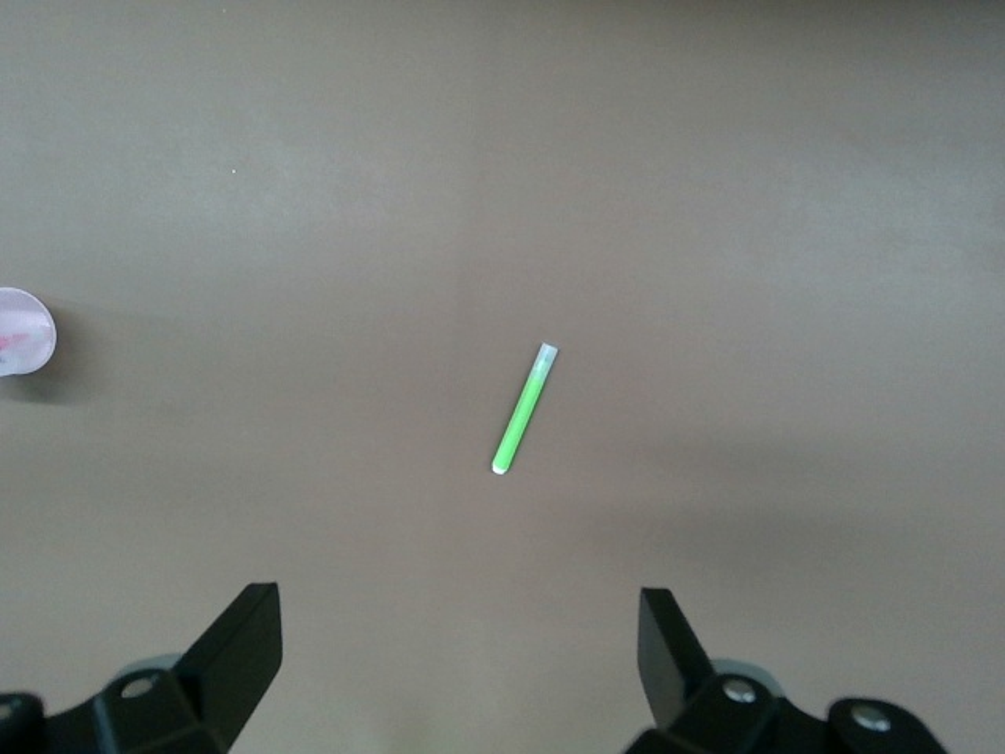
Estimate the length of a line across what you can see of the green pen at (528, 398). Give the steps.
True span: about 13.3 cm
Endpoints: (497, 473), (550, 346)
Apparent span = sqrt((550 - 497)^2 + (473 - 346)^2) = 138 px
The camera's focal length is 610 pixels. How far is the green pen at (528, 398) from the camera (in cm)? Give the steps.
Depth = focal length * true span / apparent span = 610 * 13.3 / 138 = 58.8 cm
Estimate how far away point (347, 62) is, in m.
0.537
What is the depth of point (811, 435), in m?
0.588
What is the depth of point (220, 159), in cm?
55.0
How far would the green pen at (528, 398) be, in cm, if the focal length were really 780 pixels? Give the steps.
Depth = focal length * true span / apparent span = 780 * 13.3 / 138 = 75.2 cm
